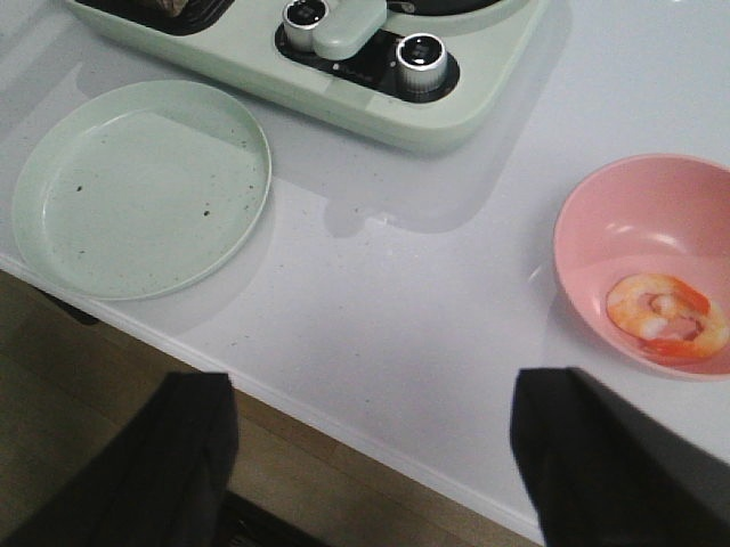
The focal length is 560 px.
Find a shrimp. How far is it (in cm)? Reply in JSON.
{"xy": [647, 304], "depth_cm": 33.9}
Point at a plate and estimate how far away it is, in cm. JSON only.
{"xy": [143, 190], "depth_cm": 41.5}
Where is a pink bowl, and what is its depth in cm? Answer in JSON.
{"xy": [647, 213], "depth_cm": 35.1}
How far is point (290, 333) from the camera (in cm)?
36.3
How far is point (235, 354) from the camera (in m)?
0.36
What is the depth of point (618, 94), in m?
0.43
